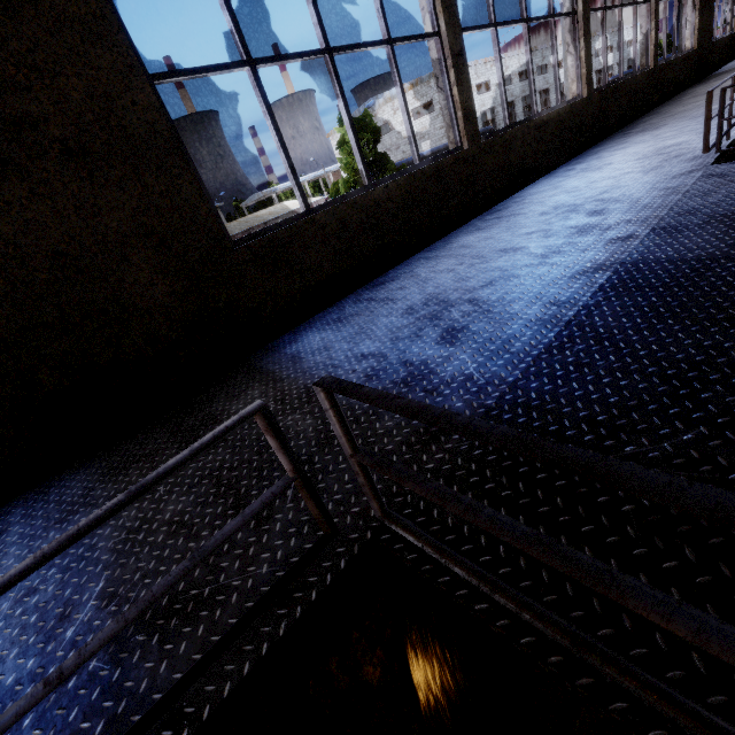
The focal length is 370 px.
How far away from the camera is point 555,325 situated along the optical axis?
7.00ft

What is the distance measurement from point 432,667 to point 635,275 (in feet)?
10.5

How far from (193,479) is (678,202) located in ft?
14.2

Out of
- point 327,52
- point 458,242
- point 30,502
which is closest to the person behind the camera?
point 30,502

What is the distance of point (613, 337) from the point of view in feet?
6.08

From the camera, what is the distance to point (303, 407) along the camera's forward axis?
231 cm

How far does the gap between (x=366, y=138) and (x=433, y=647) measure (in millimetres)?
26096

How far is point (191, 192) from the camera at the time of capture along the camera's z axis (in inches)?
118

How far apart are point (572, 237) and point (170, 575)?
12.3 ft

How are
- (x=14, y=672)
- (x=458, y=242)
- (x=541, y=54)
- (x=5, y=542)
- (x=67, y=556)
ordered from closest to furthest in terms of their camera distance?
(x=14, y=672) → (x=67, y=556) → (x=5, y=542) → (x=458, y=242) → (x=541, y=54)

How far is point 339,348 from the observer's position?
2.94 m

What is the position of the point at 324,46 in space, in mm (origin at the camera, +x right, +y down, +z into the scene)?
(-427, -3180, 3641)

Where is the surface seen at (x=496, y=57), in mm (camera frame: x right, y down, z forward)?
(1892, -4533, 5383)

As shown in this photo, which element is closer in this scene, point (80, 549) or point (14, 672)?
point (14, 672)

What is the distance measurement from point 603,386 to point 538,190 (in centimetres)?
521

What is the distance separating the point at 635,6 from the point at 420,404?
12.4 m

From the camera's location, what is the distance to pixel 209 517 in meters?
1.72

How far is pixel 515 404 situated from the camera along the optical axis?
1.67 m

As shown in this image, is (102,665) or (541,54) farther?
(541,54)

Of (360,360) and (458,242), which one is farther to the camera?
(458,242)

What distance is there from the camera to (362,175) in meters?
4.20

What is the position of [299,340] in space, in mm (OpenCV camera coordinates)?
(-637, -252, 3428)

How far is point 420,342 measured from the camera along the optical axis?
253 cm
